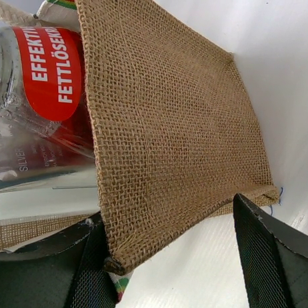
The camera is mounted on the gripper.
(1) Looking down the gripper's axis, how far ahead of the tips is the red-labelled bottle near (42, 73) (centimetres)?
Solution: 1.4
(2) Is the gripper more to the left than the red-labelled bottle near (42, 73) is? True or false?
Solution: False.
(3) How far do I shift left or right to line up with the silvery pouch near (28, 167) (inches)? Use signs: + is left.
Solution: +2.6
